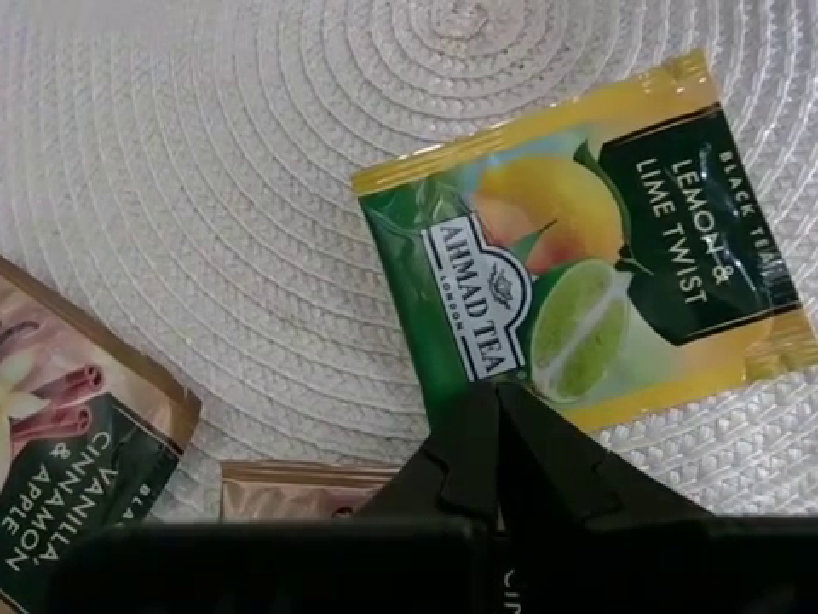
| the lemon-lime packet span across | 7.1 centimeters |
| the lemon-lime packet depth (from camera) | 10.4 centimeters |
